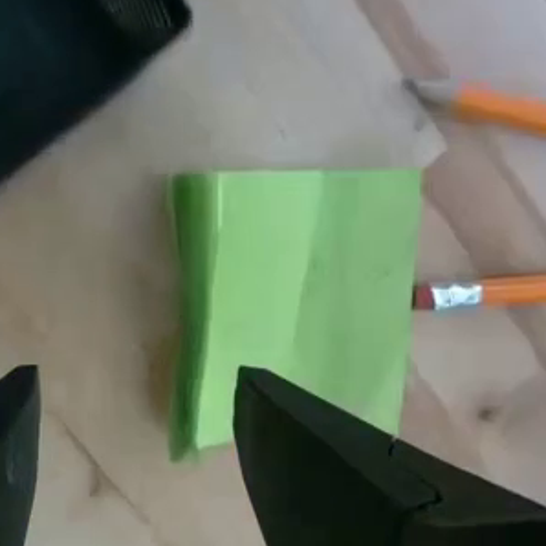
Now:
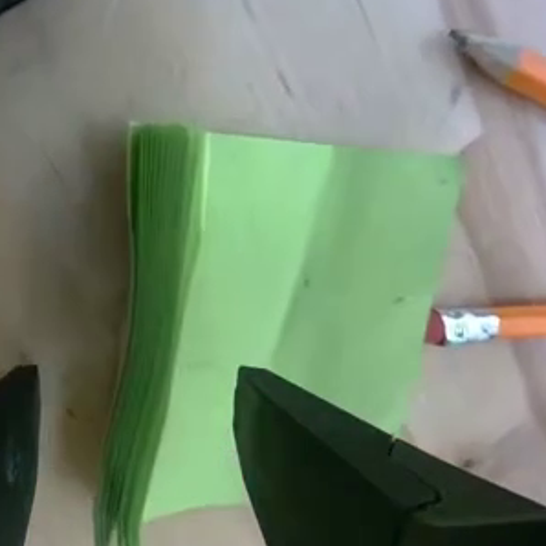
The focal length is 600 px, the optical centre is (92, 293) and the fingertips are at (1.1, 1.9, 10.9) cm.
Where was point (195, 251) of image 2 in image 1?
[214, 262]
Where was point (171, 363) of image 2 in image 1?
[204, 345]
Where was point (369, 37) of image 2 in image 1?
[341, 92]
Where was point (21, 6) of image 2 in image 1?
[99, 112]
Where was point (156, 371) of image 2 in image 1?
[194, 351]
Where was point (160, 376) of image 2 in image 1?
[196, 355]
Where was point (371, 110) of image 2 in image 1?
[350, 142]
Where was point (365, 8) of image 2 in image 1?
[335, 73]
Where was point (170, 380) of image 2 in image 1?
[205, 358]
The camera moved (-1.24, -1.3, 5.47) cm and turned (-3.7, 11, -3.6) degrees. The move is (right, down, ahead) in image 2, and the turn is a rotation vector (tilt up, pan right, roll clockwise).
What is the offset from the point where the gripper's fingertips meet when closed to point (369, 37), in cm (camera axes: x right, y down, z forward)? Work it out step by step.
Match in image 1: (341, 92)
Lens distortion: small
Corrected for the turn = (341, 92) rotated by (3.7, -11, 3.6) degrees = (231, 74)
Disparity in x = 231 - 369 = -138 px
Pixels from centre = 231 - 92 = 139 px
Depth = (focal length * move right - pixels from centre * move ahead) / disparity = (600 * (-1.24) - 139 * 5.47) / (-138) = (-744 - 760.33) / (-138) = -1504.33 / (-138) = 10.9 cm
Right of the camera = (x - centre x) * depth / focal length = (369 - 92) * 10.9 / 600 = 5.0 cm
Down from the camera = (y - centre y) * depth / focal length = (37 - 293) * 10.9 / 600 = -4.7 cm
From the fingertips = (right, down, depth) - fingertips = (5.0, -4.7, 10.9) - (1.1, 1.9, 10.9) = (3.9, -6.6, 0.0) cm
Would the fingertips close on that exact spot? no
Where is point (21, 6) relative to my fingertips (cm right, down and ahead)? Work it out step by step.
Match in image 1: (99, 112)
Lens distortion: small
Corrected for the turn = (99, 112) rotated by (3.7, -11, 3.6) degrees = (-5, 63)
Disparity in y = 63 - 6 = 57 px
Pixels from centre = 63 - 293 = -230 px
Depth = (focal length * move down - pixels from centre * move ahead) / disparity = (600 * (-1.3) - (-230) * 5.47) / 57 = (-780 - (-1258.1)) / 57 = 478.1 / 57 = 8.4 cm
Right of the camera = (x - centre x) * depth / focal length = (21 - 92) * 8.4 / 600 = -1.0 cm
Down from the camera = (y - centre y) * depth / focal length = (6 - 293) * 8.4 / 600 = -4.0 cm
From the fingertips = (right, down, depth) - fingertips = (-1.0, -4.0, 8.4) - (1.1, 1.9, 10.9) = (-2.1, -5.9, -2.5) cm
Would the fingertips close on that exact spot? no
